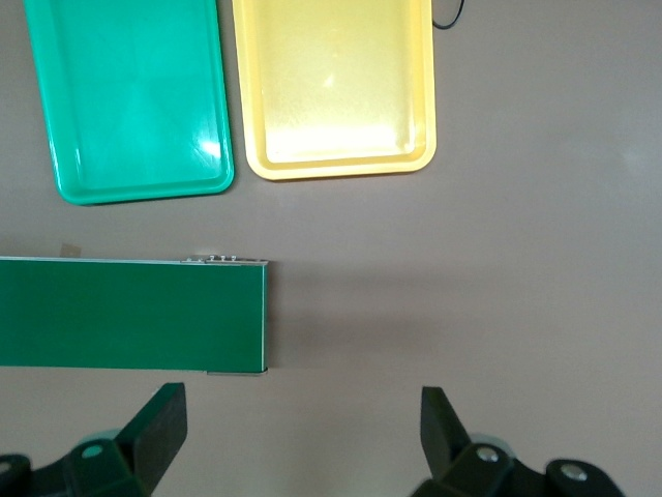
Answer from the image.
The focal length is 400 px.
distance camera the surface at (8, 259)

52.8 centimetres

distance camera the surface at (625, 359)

62.6 centimetres

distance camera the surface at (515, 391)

63.0 centimetres

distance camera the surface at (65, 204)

58.6 centimetres

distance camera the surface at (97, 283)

53.3 centimetres

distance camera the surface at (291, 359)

62.0 centimetres

